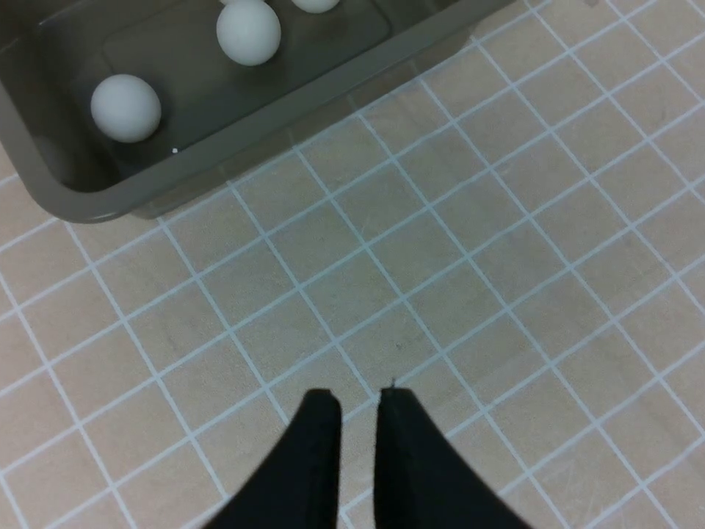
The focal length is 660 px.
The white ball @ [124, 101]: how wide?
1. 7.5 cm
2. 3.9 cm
2
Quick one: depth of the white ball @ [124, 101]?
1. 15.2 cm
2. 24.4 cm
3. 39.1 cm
3
